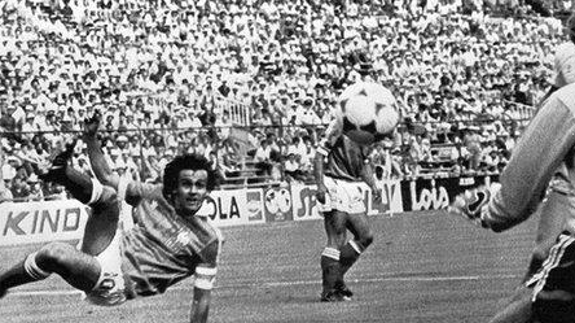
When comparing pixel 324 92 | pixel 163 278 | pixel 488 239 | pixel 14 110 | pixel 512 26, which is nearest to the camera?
pixel 163 278

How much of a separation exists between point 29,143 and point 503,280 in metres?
14.4

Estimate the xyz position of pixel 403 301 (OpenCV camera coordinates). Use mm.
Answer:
(1010, 1219, 13693)

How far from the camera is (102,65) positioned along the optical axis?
3290 centimetres

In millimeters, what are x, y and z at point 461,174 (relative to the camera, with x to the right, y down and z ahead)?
(3676, 273, 33162)

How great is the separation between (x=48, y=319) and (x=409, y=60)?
83.9 feet

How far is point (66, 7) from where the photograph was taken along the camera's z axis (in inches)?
1384

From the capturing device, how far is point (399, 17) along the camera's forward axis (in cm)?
4172

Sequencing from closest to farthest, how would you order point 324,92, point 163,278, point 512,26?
point 163,278, point 324,92, point 512,26

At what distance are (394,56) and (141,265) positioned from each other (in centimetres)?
2926

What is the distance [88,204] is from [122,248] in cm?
36

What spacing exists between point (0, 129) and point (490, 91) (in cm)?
1395

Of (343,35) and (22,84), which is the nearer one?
(22,84)

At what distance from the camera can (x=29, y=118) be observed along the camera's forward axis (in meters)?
29.3

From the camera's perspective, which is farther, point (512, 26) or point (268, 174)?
point (512, 26)

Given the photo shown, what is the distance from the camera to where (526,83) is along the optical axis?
38.4 metres

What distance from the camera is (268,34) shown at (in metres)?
38.2

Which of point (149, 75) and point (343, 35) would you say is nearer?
point (149, 75)

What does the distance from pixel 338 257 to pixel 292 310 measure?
4.02ft

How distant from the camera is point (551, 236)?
301 inches

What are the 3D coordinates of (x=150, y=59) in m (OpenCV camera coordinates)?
(-2.93, -2.19, 33.79)

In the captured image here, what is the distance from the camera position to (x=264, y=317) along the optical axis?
1282cm

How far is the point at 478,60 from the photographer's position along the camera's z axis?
3942cm
